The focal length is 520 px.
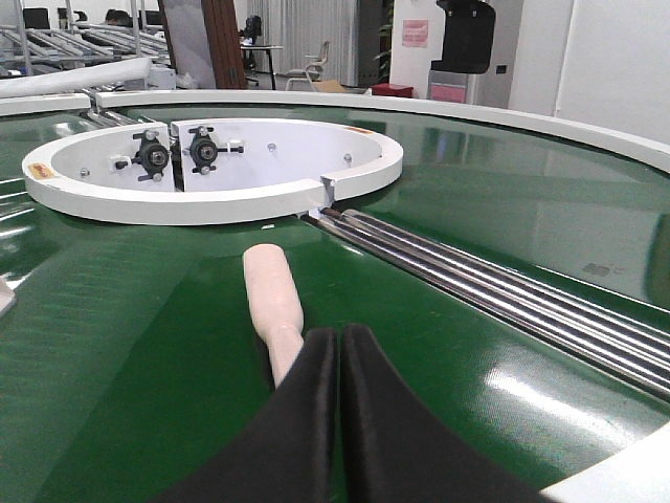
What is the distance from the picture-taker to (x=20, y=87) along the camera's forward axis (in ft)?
5.842

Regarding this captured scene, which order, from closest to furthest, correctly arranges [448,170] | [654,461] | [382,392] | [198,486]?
[198,486]
[382,392]
[654,461]
[448,170]

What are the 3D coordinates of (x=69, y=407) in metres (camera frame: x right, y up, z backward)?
(-0.185, -0.120, -0.363)

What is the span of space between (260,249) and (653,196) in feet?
2.245

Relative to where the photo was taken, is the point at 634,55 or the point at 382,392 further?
the point at 634,55

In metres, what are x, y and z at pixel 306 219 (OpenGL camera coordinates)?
(-0.041, 0.021, -0.727)

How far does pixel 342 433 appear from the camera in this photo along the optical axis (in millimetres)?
105

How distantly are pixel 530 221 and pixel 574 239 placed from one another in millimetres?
72

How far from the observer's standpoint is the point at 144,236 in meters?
0.634

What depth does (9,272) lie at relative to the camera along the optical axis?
543mm

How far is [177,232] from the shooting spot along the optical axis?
0.647 m

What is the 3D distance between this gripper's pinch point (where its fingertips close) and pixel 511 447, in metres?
0.266

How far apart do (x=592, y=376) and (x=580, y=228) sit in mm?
344

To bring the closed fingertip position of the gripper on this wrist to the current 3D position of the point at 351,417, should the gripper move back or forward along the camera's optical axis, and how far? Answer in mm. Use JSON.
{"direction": "back", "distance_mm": 28}

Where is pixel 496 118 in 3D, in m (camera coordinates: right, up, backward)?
(0.443, 0.318, -1.433)

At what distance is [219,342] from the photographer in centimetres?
43.7

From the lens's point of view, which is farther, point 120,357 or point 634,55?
point 634,55

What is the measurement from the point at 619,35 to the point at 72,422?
352.0 cm

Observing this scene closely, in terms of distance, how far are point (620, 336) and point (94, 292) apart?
48.7cm

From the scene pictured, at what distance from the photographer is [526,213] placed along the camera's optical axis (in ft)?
2.477

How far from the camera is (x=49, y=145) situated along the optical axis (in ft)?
2.941

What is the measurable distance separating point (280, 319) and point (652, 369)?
0.298m

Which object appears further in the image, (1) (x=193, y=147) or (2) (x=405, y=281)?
(1) (x=193, y=147)

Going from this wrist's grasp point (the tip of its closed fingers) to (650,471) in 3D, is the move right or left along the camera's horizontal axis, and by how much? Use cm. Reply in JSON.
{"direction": "right", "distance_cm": 16.2}

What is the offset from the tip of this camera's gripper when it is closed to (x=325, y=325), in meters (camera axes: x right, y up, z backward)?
(-0.010, -0.052, -0.346)

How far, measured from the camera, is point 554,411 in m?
0.368

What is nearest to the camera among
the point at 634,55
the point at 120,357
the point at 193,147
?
the point at 120,357
